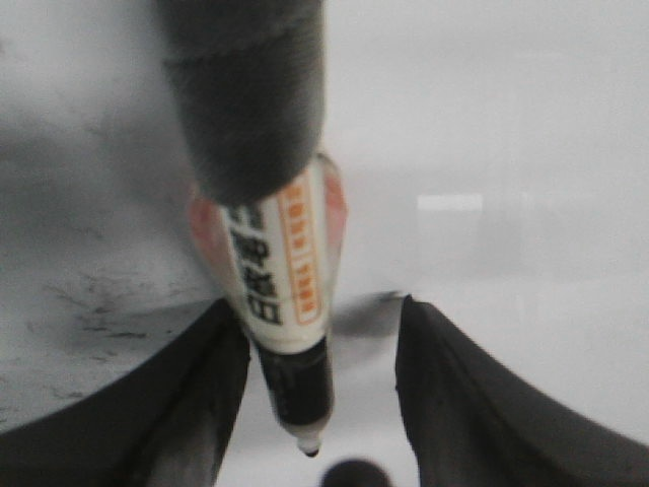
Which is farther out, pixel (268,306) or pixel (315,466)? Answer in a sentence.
Of pixel (268,306) and pixel (315,466), the one with the larger depth is pixel (315,466).
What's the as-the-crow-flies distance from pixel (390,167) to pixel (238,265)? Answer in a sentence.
A string stretched from pixel (390,167) to pixel (238,265) would measure 0.035m.
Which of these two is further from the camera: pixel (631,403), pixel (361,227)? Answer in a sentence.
Of pixel (631,403) and pixel (361,227), the more distant from the viewpoint is pixel (631,403).
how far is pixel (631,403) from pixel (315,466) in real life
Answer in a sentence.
A straight line from pixel (315,466) to pixel (631,403) would be 0.108m long.
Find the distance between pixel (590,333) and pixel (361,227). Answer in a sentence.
The vector from pixel (590,333) to pixel (361,227) has a length of 0.078m.
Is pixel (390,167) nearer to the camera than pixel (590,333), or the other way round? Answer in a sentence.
From the camera's viewpoint, the closer of pixel (590,333) and pixel (390,167) is pixel (390,167).
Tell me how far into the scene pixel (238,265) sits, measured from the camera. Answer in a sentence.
The distance from the camera to pixel (238,265) is 0.090m.
